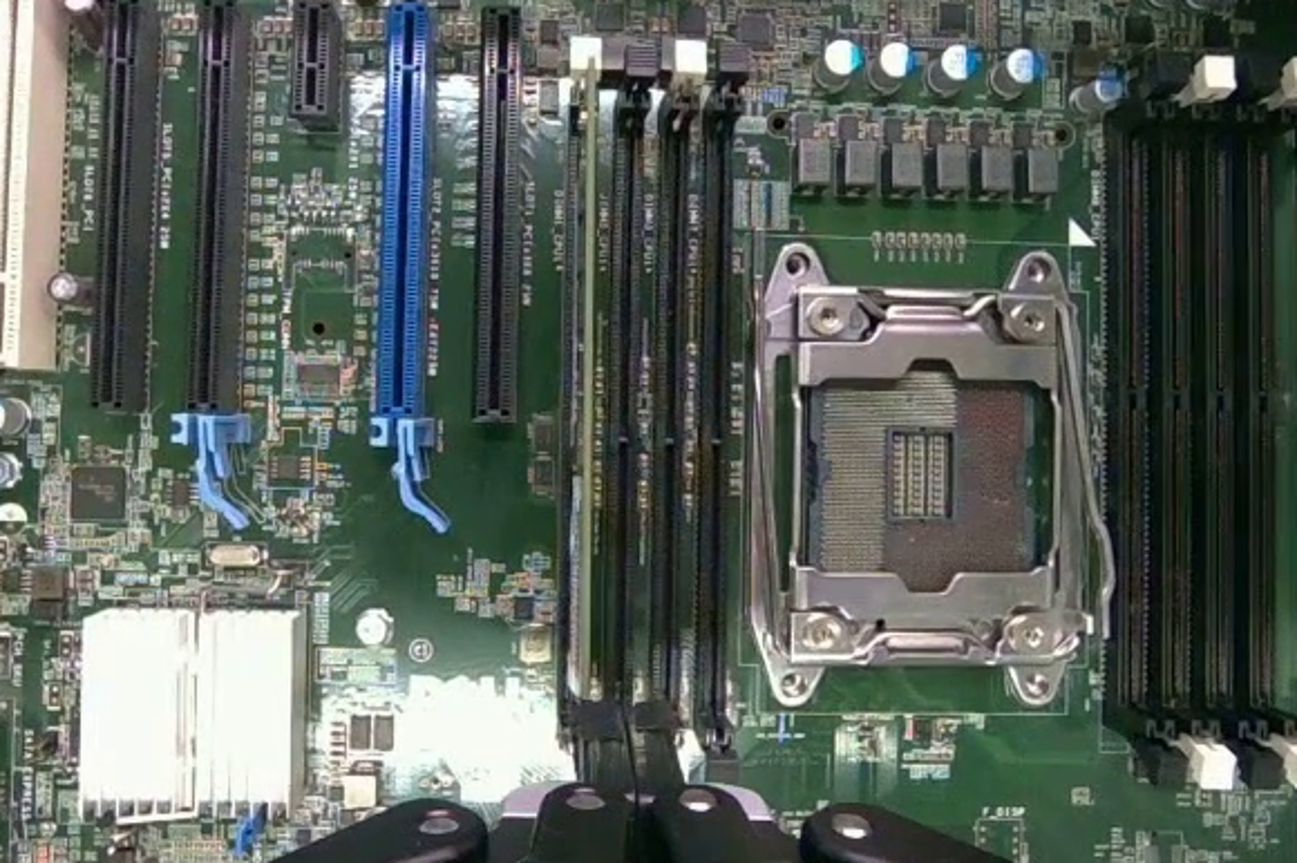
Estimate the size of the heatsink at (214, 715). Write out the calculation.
True size ≈ 4.6 cm
Edges: (82, 714), (303, 717)
Size in pixels = √((303 - 82)² + (717 - 714)²) = 221 px
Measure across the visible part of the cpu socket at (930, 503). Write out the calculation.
True size ≈ 8.3 cm
Edges: (930, 291), (930, 665)
Size in pixels = 665 - 291 = 374 px
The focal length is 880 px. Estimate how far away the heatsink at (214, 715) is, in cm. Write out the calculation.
Depth = focal length × true size / size in pixels = 880 × 4.6 / 221 = 18.3 cm
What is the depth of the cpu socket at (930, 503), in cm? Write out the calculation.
Depth = focal length × true size / size in pixels = 880 × 8.3 / 374 = 19.5 cm
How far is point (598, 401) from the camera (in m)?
0.197
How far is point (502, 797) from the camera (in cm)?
19.4
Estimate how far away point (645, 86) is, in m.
0.184
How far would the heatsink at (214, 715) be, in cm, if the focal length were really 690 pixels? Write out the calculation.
Depth = focal length × true size / size in pixels = 690 × 4.6 / 221 = 14.4 cm
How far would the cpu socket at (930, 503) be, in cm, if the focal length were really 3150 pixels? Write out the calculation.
Depth = focal length × true size / size in pixels = 3150 × 8.3 / 374 = 69.9 cm
